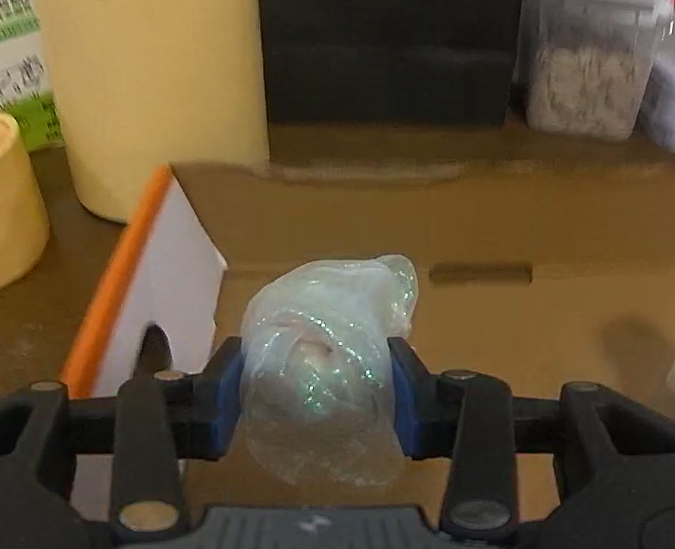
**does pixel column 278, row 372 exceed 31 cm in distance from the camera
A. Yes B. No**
B

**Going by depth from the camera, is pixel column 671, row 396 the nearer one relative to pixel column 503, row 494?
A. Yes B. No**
B

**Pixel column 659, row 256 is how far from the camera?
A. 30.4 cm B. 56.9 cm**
A

